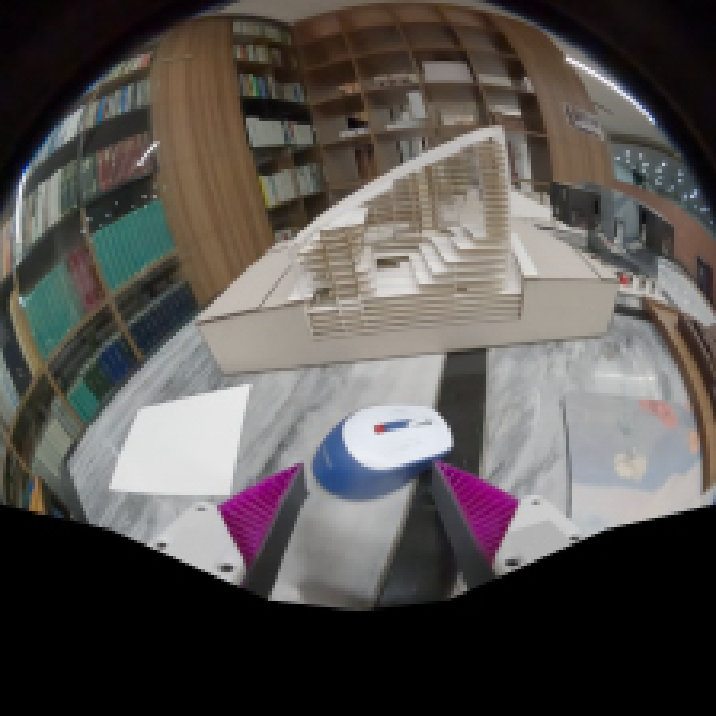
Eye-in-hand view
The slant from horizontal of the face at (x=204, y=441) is 0°.
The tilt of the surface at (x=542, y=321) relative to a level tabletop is 90°.
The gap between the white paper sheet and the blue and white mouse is 3 inches.
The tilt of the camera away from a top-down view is 54°.
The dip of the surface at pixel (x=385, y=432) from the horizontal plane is 5°.
